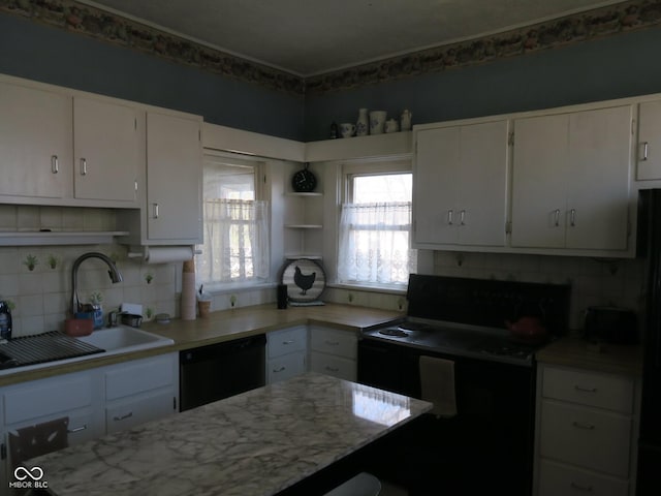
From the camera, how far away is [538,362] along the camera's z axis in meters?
2.54

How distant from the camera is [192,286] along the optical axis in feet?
10.9

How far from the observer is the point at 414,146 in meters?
3.29

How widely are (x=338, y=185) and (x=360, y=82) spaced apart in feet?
2.68

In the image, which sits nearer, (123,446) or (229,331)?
(123,446)

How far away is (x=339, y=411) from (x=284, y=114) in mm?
2956

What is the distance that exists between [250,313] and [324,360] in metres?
0.64

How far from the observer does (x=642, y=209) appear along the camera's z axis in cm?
251

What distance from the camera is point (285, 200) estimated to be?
161 inches

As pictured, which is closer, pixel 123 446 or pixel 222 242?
pixel 123 446

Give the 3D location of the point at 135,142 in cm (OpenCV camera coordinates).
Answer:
(-109, -60, 282)

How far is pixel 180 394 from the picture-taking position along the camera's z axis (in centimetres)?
269

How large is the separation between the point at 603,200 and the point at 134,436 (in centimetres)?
244

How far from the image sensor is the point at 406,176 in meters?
3.67

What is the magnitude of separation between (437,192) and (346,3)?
124cm

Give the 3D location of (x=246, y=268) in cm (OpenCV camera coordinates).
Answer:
(-65, 16, 388)

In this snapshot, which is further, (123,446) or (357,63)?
(357,63)

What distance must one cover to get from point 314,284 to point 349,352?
35.5 inches

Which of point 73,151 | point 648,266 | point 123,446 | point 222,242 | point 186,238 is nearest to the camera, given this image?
point 123,446

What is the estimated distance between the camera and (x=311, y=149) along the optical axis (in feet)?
13.1

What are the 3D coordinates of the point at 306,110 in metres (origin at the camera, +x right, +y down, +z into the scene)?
(-0.21, -1.18, 4.27)

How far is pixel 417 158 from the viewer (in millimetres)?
3268

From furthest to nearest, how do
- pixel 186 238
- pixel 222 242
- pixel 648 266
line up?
pixel 222 242 > pixel 186 238 > pixel 648 266
